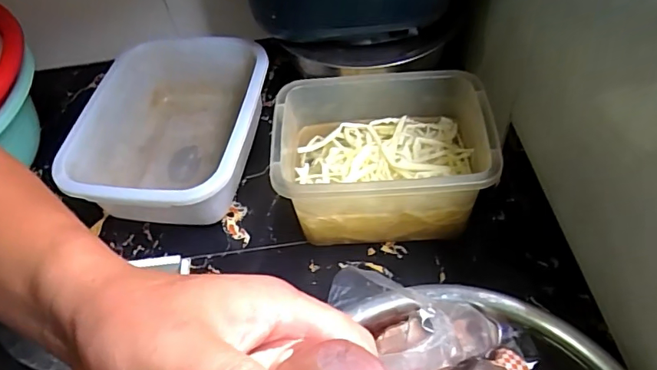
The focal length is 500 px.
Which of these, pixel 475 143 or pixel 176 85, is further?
pixel 176 85

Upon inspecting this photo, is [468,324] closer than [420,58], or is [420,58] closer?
[468,324]

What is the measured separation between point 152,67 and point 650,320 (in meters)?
0.719

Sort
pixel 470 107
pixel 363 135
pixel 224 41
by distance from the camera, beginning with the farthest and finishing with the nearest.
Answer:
pixel 224 41
pixel 363 135
pixel 470 107

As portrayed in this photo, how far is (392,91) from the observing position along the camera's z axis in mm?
610

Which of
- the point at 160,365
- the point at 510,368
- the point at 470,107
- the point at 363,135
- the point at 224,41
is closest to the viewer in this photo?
the point at 160,365

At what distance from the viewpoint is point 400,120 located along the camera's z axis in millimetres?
636

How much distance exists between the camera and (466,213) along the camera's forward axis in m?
0.572

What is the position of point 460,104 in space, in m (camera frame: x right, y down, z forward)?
(0.156, -0.096, 0.588)

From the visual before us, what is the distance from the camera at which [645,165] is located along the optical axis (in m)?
0.468

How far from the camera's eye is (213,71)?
2.487 ft

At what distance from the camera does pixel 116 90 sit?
0.782 metres

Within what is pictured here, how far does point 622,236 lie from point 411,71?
0.285 m

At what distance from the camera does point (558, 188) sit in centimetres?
52.5

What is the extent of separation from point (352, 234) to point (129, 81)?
1.439ft

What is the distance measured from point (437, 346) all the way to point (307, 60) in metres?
0.412

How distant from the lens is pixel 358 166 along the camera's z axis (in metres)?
0.616

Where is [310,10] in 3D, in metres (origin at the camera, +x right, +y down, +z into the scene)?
(-0.021, -0.205, 0.585)

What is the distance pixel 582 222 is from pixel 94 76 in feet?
2.573

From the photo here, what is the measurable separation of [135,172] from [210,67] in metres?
0.203

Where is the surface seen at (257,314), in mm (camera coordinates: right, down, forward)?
(-28, 50, 193)

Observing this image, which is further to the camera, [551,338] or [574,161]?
[574,161]

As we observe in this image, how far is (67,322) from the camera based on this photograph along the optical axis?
0.633 feet
